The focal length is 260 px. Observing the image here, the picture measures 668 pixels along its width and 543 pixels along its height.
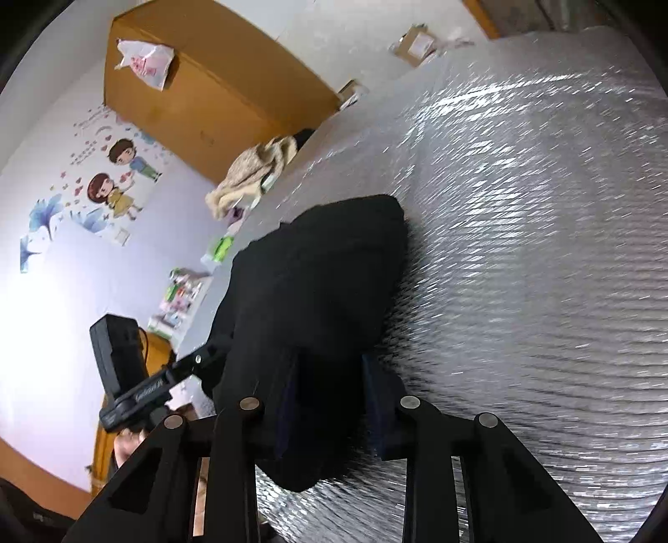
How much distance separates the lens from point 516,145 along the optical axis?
0.127 metres

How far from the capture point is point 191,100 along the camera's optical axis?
2.869 ft

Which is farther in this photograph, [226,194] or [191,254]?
[191,254]

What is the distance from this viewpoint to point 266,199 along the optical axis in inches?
21.29

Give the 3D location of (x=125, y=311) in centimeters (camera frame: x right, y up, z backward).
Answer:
(-125.9, -14.8, -118.3)

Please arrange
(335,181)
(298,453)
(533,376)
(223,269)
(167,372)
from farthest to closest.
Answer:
(223,269), (335,181), (167,372), (298,453), (533,376)

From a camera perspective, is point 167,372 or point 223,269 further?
point 223,269

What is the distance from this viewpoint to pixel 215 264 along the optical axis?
112.6cm

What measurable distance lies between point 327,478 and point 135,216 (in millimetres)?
1752

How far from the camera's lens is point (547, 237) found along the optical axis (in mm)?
92

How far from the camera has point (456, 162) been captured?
165 millimetres

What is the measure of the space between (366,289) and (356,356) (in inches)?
1.40

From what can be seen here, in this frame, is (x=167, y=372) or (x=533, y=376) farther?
(x=167, y=372)

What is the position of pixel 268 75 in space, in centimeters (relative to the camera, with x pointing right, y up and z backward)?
(-31.7, 104.1, -92.0)

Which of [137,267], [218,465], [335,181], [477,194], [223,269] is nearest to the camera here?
[218,465]

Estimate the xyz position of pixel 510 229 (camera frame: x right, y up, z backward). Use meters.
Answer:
(0.094, 0.031, -0.110)

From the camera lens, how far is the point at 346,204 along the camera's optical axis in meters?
0.167

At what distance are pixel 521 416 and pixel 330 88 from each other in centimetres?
166.8

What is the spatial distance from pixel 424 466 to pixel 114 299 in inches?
68.12

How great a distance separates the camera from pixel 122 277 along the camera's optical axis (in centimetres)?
118.2

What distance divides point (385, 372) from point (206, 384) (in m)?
0.189

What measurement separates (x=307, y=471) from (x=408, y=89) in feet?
1.641

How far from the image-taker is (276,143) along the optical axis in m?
0.841
